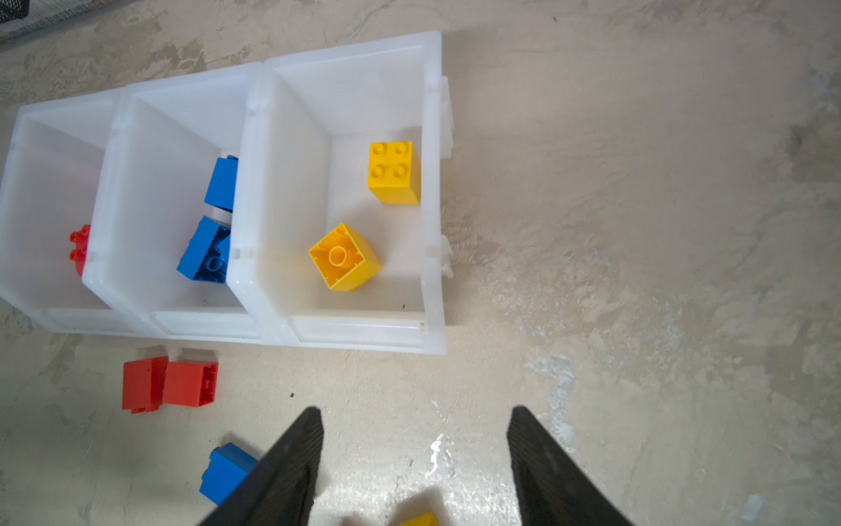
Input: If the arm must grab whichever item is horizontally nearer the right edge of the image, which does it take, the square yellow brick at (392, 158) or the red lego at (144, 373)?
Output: the square yellow brick
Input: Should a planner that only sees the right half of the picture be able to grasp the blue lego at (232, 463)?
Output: no
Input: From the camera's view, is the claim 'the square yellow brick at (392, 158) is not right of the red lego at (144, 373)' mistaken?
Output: yes
